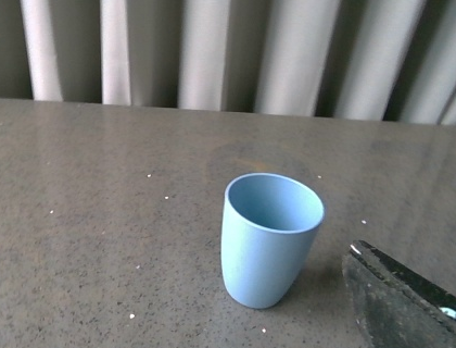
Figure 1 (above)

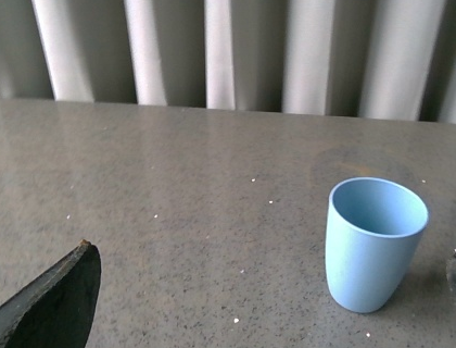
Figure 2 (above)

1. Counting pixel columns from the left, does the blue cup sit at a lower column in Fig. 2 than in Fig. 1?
no
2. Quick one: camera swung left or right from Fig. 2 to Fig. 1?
right
